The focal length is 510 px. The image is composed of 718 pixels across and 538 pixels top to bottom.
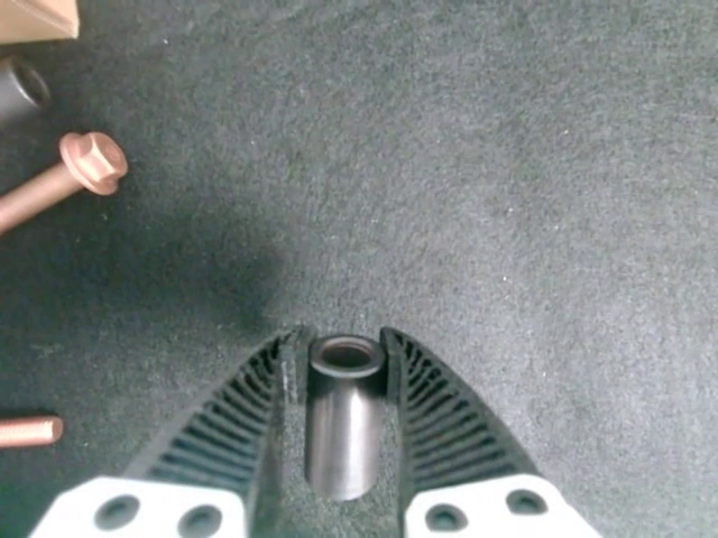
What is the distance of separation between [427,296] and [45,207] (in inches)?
5.25

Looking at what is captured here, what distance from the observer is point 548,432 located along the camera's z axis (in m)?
0.18

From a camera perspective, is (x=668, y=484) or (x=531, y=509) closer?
(x=531, y=509)

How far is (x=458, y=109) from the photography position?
0.17 metres

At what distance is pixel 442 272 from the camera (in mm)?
176

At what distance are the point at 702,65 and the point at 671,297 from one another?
0.255 ft

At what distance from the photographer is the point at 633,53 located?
167mm

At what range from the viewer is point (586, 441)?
180 mm

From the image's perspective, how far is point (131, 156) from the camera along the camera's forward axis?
0.17 meters

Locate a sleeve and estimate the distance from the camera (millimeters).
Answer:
(343,421), 118 millimeters

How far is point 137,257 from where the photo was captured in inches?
7.04

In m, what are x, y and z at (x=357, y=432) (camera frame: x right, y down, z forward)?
(0.001, 0.040, 0.120)

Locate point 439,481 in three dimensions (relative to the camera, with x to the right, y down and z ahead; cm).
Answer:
(1.4, 3.5, 8.2)

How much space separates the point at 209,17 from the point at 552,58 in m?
0.11

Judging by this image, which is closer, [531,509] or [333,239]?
[531,509]

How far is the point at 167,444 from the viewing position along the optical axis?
88 millimetres

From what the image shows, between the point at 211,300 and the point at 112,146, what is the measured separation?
0.197ft
